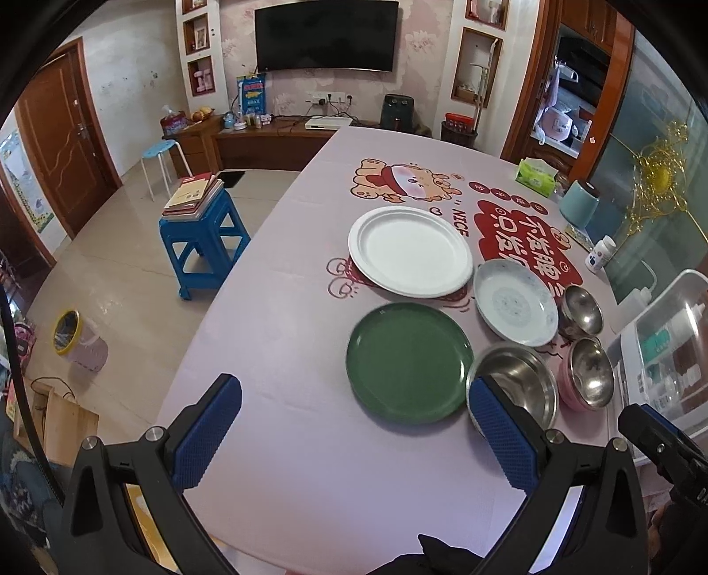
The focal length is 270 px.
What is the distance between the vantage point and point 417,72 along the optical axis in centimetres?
144.2

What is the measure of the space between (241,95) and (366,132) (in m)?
1.777

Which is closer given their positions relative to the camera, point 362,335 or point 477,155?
point 362,335

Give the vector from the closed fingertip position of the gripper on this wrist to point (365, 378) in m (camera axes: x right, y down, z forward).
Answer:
(0.017, 0.068, 0.218)

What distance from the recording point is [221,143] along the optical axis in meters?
1.873

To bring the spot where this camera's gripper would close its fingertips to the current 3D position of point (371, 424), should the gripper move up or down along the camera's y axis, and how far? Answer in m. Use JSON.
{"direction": "down", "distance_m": 0.122}

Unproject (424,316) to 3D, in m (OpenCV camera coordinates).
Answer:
(0.105, 0.025, 0.394)

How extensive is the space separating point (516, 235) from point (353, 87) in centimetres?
191.1

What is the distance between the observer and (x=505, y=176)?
0.730m

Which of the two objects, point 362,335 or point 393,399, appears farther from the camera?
point 362,335

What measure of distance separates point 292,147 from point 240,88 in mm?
840

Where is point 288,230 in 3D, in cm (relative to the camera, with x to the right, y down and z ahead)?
(-12.7, -13.6, 51.3)

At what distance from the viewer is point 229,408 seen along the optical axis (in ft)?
0.320

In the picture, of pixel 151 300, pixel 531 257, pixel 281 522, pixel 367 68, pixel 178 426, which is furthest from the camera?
pixel 367 68

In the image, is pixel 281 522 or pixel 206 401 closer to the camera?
pixel 206 401

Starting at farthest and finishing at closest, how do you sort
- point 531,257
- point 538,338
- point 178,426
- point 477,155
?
1. point 477,155
2. point 531,257
3. point 538,338
4. point 178,426

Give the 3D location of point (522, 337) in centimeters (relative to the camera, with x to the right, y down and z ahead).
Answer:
(28.1, 6.2, 38.9)

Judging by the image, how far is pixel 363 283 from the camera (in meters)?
0.445

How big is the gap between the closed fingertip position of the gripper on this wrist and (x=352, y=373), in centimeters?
22.4

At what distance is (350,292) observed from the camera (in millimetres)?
433

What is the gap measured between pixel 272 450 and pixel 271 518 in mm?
93

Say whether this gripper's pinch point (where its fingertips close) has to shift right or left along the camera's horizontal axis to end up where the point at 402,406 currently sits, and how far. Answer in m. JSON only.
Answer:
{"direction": "right", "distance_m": 0.063}

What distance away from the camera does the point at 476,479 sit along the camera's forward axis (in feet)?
0.886

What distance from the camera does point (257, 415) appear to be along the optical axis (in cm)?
31.6

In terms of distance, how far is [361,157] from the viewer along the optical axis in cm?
70.8

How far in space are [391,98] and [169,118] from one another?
6.064ft

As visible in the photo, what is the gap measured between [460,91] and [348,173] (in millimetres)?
1619
